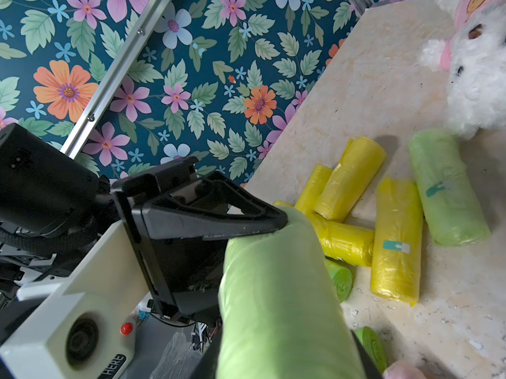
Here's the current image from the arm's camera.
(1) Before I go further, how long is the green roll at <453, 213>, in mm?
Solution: 144
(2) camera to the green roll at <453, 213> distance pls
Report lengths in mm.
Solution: 264
